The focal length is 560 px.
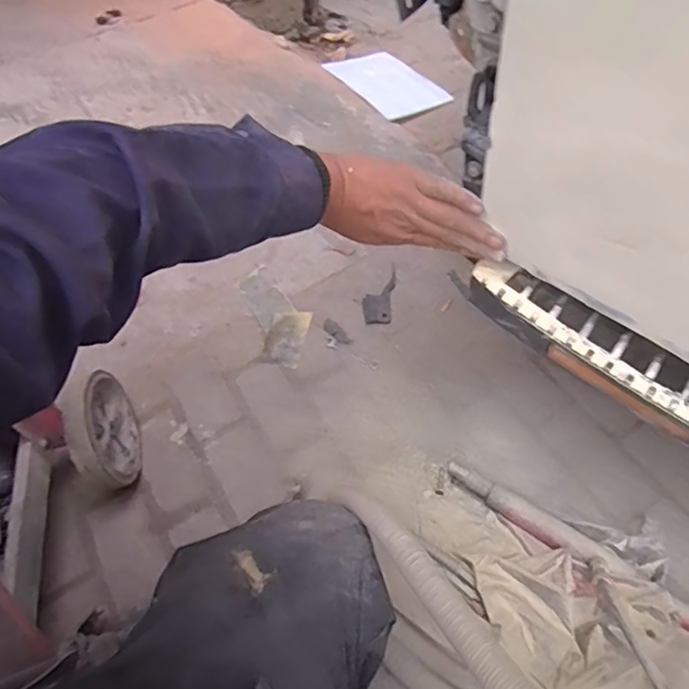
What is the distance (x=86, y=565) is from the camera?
0.927 meters

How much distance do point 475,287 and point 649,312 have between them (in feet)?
0.592

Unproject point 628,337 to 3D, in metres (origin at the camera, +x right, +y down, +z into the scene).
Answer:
(0.278, -0.007, 0.526)

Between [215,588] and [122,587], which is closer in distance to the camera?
[215,588]

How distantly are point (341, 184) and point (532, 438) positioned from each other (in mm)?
635

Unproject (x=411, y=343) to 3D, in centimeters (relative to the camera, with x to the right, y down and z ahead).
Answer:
(13.4, -0.4, 108.7)

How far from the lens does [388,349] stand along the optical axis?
108.1cm

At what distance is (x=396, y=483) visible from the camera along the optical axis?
936mm

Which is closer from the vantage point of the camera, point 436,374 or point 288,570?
point 288,570

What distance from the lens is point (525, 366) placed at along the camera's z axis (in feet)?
3.336

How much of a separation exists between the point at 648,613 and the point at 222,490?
65.2cm

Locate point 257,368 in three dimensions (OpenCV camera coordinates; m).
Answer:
(-0.161, 0.042, 1.076)

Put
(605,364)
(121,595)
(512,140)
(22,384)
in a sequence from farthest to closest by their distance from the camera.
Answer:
(121,595), (605,364), (512,140), (22,384)

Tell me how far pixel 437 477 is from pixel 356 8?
5.188ft

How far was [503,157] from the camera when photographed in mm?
454

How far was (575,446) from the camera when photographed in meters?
0.940

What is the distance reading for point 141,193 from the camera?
328 mm

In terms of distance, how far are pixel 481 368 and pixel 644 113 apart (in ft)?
2.419

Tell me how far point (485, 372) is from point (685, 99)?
755mm

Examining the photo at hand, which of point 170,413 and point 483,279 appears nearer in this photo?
point 483,279

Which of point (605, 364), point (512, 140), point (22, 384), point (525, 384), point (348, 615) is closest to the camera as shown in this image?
point (22, 384)

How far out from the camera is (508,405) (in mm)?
994

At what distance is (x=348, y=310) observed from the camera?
1.132 meters
